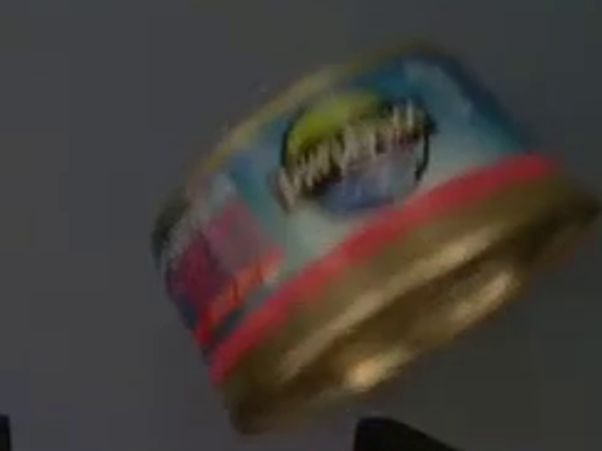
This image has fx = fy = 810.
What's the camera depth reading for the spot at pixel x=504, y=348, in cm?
about 22.1 centimetres
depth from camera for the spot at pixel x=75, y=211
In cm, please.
about 26.2 centimetres
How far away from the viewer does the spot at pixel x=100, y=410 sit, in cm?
about 25.4 centimetres
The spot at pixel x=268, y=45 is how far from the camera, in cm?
about 24.6 centimetres
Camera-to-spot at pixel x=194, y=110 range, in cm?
about 25.1 centimetres
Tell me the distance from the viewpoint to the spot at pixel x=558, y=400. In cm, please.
about 21.7 centimetres
